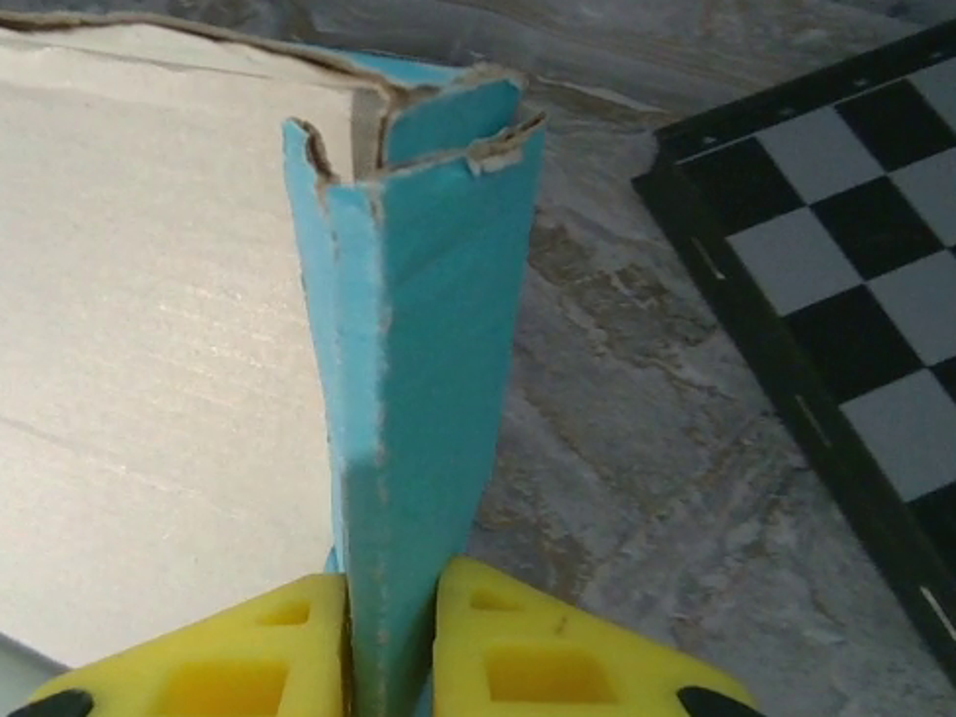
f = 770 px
With respect to the gripper tips, the lateral displacement of the checkerboard at pixel 827,204 is 7.6 inches right.
Moving straight along its axis, the tool tip reaches the level of the checkerboard at pixel 827,204 after 9.6 inches.
